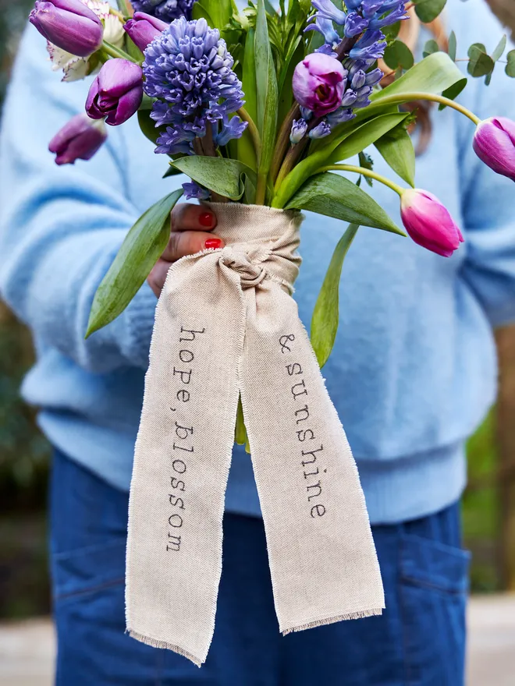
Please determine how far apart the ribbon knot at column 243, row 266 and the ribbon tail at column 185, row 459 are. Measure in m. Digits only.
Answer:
0.160
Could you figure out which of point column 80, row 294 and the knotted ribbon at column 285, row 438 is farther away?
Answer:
point column 80, row 294
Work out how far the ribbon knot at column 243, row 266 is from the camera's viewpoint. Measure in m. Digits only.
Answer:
0.941
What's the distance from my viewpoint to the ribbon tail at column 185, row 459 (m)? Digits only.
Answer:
0.941
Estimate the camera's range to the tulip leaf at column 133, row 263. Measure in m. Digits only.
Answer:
0.955
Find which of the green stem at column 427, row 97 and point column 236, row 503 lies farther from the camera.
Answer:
point column 236, row 503
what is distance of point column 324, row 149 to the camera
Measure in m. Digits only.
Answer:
0.940
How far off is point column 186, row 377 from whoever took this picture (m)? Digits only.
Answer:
0.936
